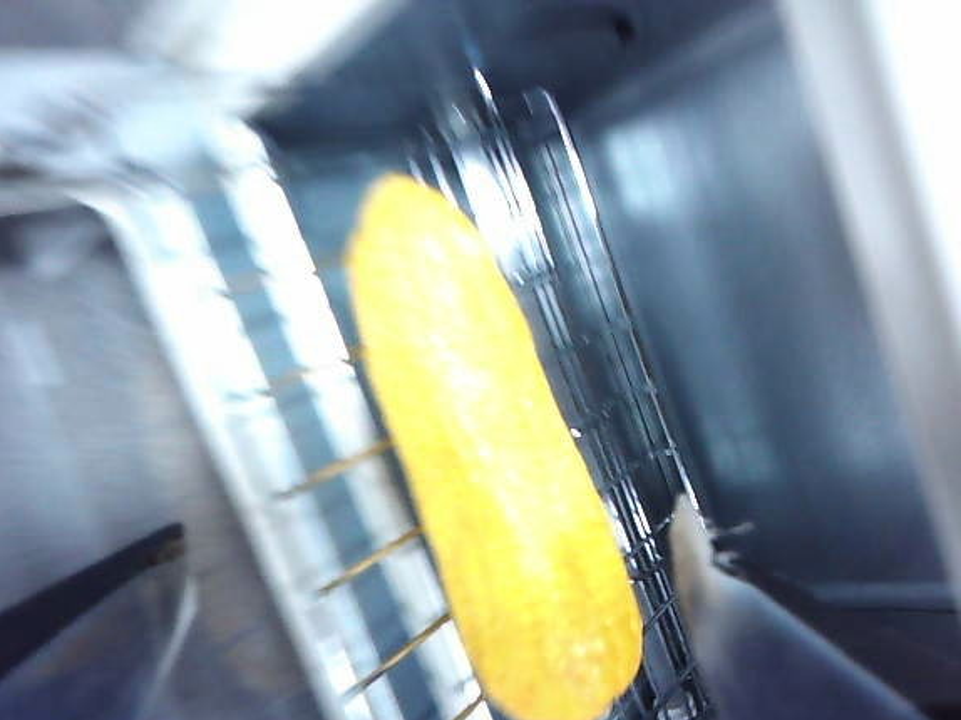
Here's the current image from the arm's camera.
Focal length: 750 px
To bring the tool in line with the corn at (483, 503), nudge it right.
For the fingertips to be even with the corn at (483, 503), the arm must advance 38 mm.
